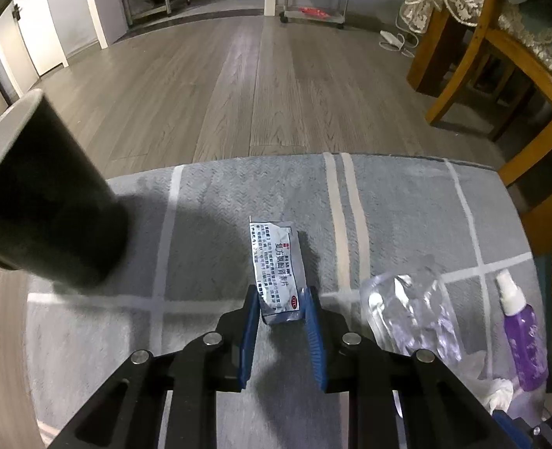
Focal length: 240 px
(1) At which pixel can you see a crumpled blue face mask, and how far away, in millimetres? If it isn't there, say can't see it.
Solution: can't see it
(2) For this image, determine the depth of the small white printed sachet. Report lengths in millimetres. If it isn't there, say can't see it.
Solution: 122
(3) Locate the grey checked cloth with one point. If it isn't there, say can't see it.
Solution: (216,200)
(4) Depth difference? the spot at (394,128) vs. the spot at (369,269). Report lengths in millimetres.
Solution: 414
